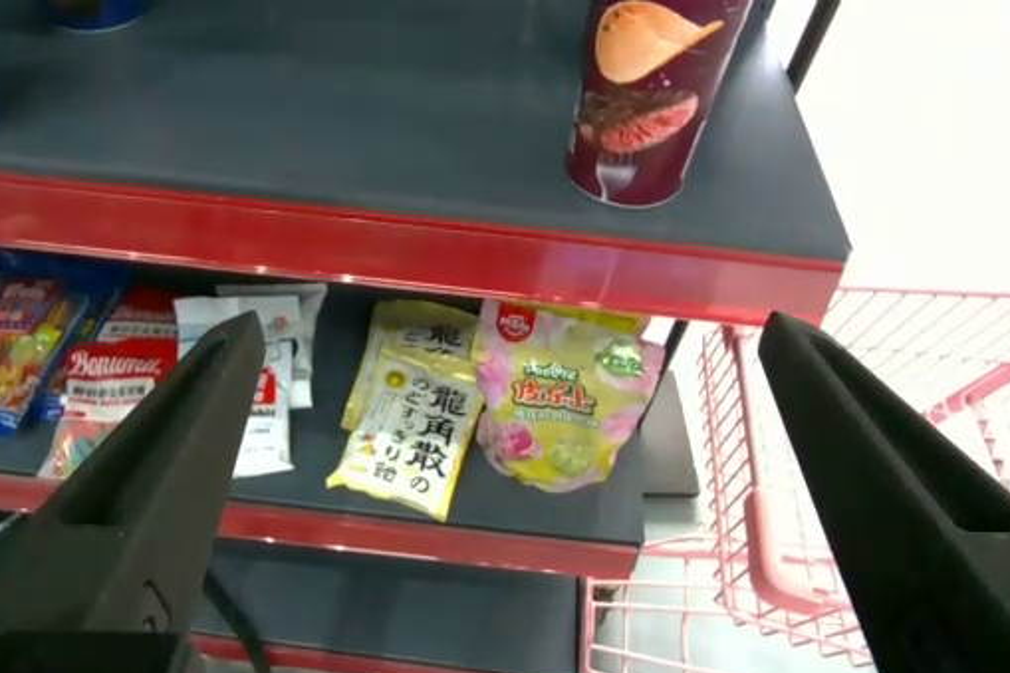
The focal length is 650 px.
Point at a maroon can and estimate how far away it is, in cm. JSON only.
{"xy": [661, 40], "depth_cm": 27.7}
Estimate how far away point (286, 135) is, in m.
0.369
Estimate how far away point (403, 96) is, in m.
0.402
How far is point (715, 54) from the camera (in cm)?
27.6
